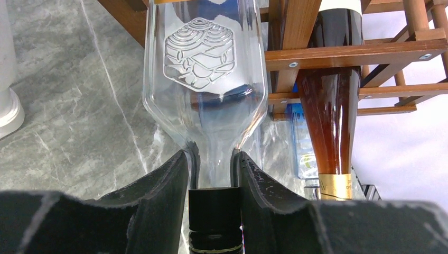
[request] Gripper's trailing side when heading for the racked wine bottle @ (x=328, y=85), camera view: left or right?
[reply] left
[request] Which side of the brown wine rack @ (x=419, y=43) do I nudge, left or right, so it ends up closer to the middle of the image?
[reply] right
